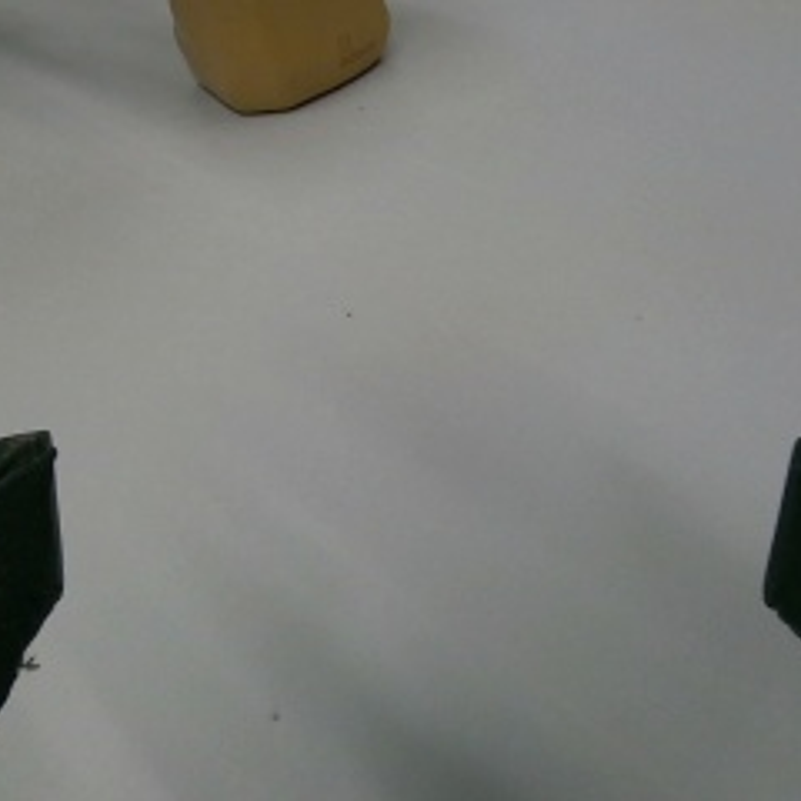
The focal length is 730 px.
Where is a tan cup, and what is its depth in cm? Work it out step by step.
Pixel: (275, 51)
Edge pixels: (185, 56), (382, 56)
Size in the image = 382 - 185 = 197 px
Physical size ≈ 7.7 cm
Distance from the camera = focal length * physical size / size in the image = 730 * 7.7 / 197 = 28.5 cm
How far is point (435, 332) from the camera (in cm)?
19.8
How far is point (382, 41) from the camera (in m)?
0.288
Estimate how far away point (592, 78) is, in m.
0.261
